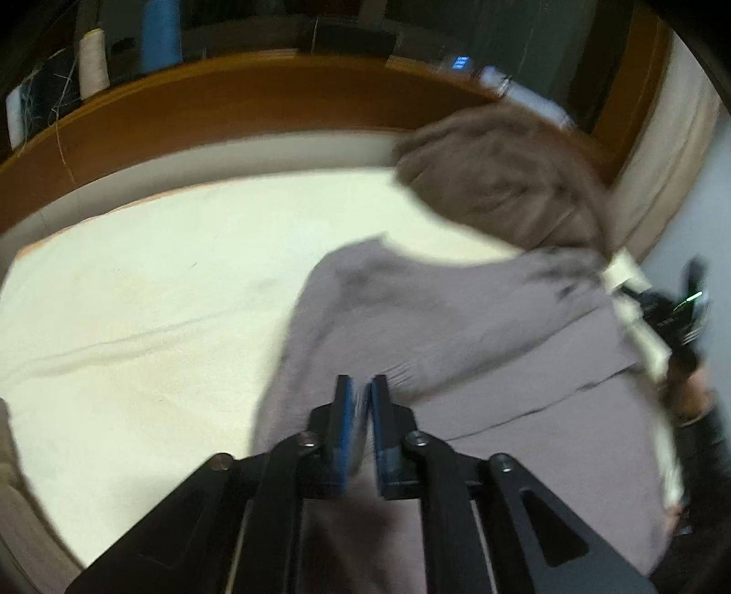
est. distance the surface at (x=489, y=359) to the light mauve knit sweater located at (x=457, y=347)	3.1cm
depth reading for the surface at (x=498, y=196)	27.5cm
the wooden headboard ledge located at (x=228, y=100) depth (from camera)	22.1cm
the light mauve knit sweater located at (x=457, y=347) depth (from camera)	17.6cm
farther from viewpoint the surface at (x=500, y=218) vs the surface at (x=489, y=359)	the surface at (x=500, y=218)
